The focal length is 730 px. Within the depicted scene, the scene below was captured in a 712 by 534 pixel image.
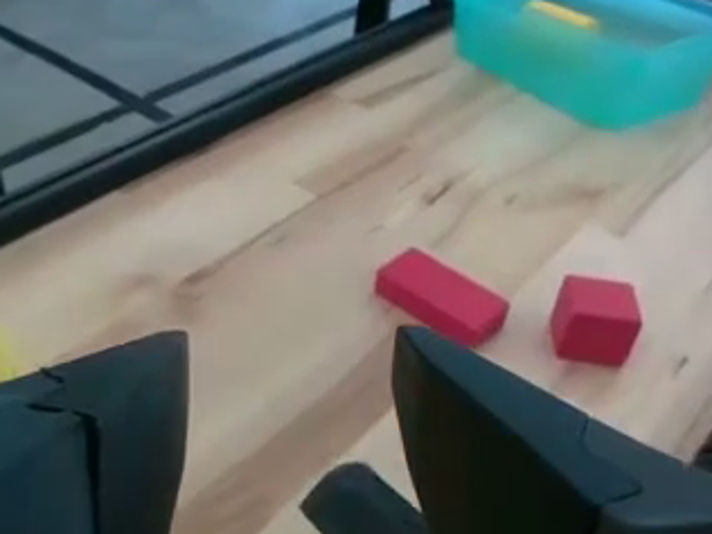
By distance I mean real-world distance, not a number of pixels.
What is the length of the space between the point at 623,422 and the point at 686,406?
3.3cm

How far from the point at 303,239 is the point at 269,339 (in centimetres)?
8.4

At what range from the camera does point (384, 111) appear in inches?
22.02

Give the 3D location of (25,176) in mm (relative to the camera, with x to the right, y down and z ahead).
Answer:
(-908, -247, 1886)

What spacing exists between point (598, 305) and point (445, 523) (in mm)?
292

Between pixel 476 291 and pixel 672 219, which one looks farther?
pixel 672 219

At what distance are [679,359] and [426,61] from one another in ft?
1.125

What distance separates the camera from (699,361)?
0.386 meters

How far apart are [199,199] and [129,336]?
12.3 centimetres

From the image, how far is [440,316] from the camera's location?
1.232ft

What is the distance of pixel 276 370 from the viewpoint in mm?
349

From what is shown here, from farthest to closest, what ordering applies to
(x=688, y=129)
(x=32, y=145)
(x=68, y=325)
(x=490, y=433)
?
(x=32, y=145) > (x=688, y=129) > (x=68, y=325) > (x=490, y=433)

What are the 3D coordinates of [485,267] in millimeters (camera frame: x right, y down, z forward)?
(69, 0, 425)

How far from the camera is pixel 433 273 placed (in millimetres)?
392

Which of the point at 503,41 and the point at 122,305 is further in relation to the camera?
the point at 503,41

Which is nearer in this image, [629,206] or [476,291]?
[476,291]

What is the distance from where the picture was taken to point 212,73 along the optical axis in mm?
2435

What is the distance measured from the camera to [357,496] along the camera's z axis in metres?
0.205

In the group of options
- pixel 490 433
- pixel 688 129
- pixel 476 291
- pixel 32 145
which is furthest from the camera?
pixel 32 145

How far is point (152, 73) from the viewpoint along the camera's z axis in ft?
7.918

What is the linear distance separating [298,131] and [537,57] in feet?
0.630

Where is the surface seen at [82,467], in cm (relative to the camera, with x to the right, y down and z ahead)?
(-2.4, 1.7, 6.1)

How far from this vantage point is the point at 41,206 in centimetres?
41.2
